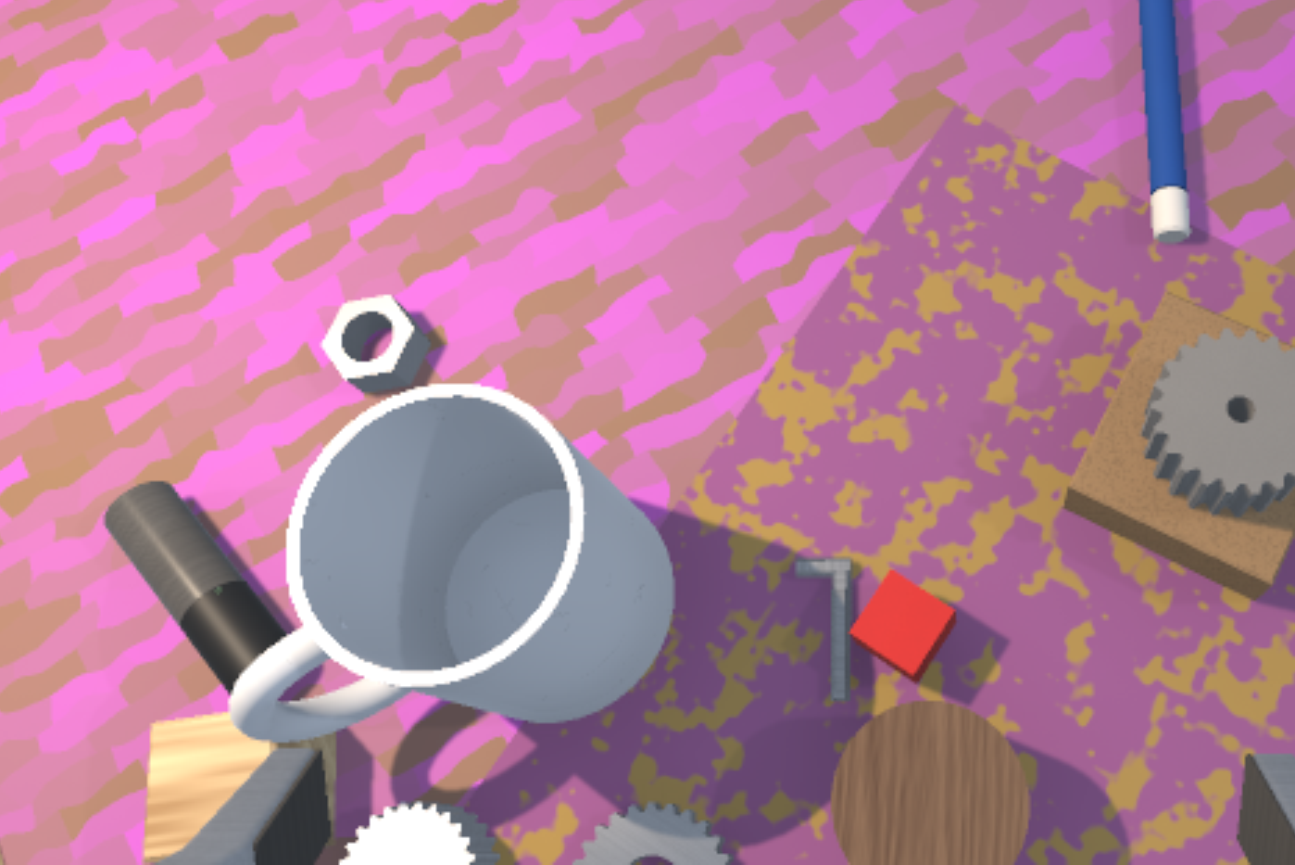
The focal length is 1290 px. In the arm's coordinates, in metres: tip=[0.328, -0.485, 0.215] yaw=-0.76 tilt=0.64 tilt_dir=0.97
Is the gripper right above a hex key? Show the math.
Hex key: pixel (837, 616)
Where the gripper would land, going straight down: (886, 819)
Error right in the image ≈ -0.015 m
Error up in the image ≈ 0.053 m
Image right, in the arm's axes = (cos(yaw), sin(yaw)) = (cos(-0.76), sin(-0.76)) = (0.725, -0.689)
Image up, in the arm's axes = (-sin(yaw), cos(yaw)) = (0.689, 0.725)
Move = error right × image right + error up × image up = -0.015 × (0.725, -0.689) + 0.053 × (0.689, 0.725) = (0.026, 0.049) m
Target = tip + move = (0.328, -0.485) + (0.026, 0.049) = (0.354, -0.436) m
Distance to move = √(0.026² + 0.049²) = 0.055 m
Lined up (within 0.02 m)? 0.055 ≥ 0.02, so no
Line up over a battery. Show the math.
Battery: pixel (193, 579)
Where the gripper would land, going straight down: (886, 819)
Error right in the image ≈ -0.198 m
Error up in the image ≈ 0.063 m
Image right, in the arm's axes = (cos(yaw), sin(yaw)) = (cos(-0.76), sin(-0.76)) = (0.725, -0.689)
Image up, in the arm's axes = (-sin(yaw), cos(yaw)) = (0.689, 0.725)
Move = error right × image right + error up × image up = -0.198 × (0.725, -0.689) + 0.063 × (0.689, 0.725) = (-0.100, 0.182) m
Target = tip + move = (0.328, -0.485) + (-0.100, 0.182) = (0.228, -0.303) m
Distance to move = √((-0.100)² + 0.182²) = 0.208 m
Lined up already (within 0.02 m)? 0.208 ≥ 0.02, so no
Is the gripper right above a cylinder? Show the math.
Cylinder: pixel (929, 791)
Where the gripper would land, going straight down: (886, 819)
Error right in the image ≈ 0.011 m
Error up in the image ≈ 0.006 m
Image right, in the arm's axes = (cos(yaw), sin(yaw)) = (cos(-0.76), sin(-0.76)) = (0.725, -0.689)
Image up, in the arm's axes = (-sin(yaw), cos(yaw)) = (0.689, 0.725)
Move = error right × image right + error up × image up = 0.011 × (0.725, -0.689) + 0.006 × (0.689, 0.725) = (0.012, -0.003) m
Target = tip + move = (0.328, -0.485) + (0.012, -0.003) = (0.340, -0.488) m
Distance to move = √(0.012² + (-0.003)²) = 0.012 m
Lined up (within 0.02 m)? 0.012 < 0.02, so yes
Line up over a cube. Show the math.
Cube: pixel (904, 627)
Where the gripper would land, going straight down: (886, 819)
Error right in the image ≈ 0.005 m
Error up in the image ≈ 0.047 m
Image right, in the arm's axes = (cos(yaw), sin(yaw)) = (cos(-0.76), sin(-0.76)) = (0.725, -0.689)
Image up, in the arm's axes = (-sin(yaw), cos(yaw)) = (0.689, 0.725)
Move = error right × image right + error up × image up = 0.005 × (0.725, -0.689) + 0.047 × (0.689, 0.725) = (0.036, 0.031) m
Target = tip + move = (0.328, -0.485) + (0.036, 0.031) = (0.364, -0.454) m
Distance to move = √(0.036² + 0.031²) = 0.048 m
Lined up already (within 0.02 m)? 0.048 ≥ 0.02, so no
